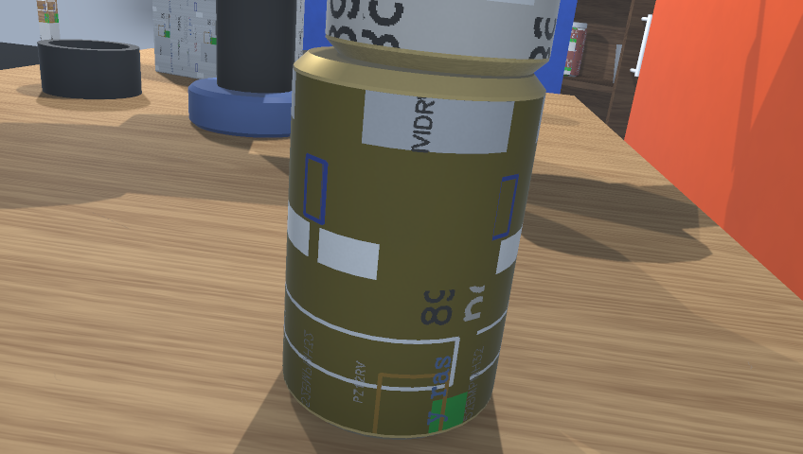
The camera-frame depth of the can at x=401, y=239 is 0.161m.
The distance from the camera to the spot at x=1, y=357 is 0.208m.
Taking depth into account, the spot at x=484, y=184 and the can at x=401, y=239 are 0.026m apart.
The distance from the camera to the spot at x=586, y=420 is 0.208m.
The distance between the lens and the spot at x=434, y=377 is 0.178m.
